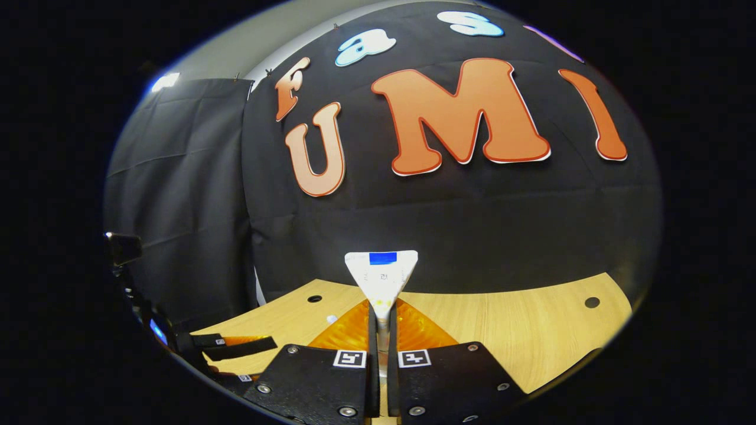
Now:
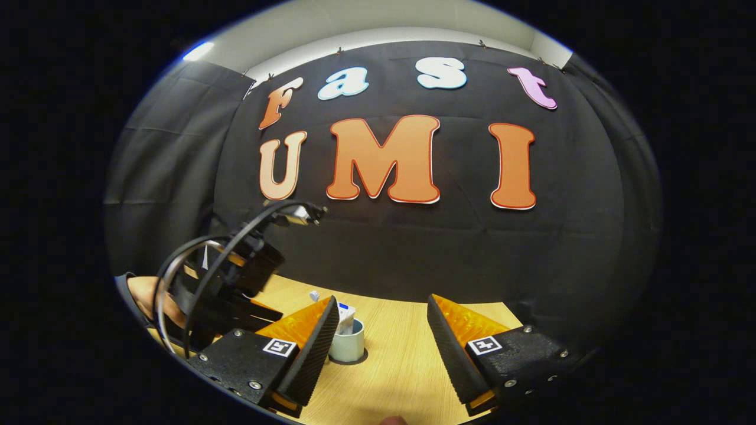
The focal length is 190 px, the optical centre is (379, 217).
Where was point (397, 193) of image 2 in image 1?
[497, 152]
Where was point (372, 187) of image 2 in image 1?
[460, 148]
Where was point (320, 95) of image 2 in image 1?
[339, 63]
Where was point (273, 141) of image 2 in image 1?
[299, 127]
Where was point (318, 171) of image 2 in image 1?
[371, 145]
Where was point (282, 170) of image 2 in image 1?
[320, 156]
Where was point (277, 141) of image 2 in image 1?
[304, 126]
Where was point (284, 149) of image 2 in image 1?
[316, 130]
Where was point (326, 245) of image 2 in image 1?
[410, 241]
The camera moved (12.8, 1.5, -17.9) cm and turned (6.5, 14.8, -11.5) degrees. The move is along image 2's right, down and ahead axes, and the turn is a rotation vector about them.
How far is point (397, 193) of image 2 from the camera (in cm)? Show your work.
In image 1: (497, 152)
Lens distortion: too large to triangulate
Depth ~ 57.0 cm
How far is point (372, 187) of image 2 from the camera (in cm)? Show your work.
In image 1: (460, 148)
Lens distortion: too large to triangulate
Depth ~ 59.2 cm
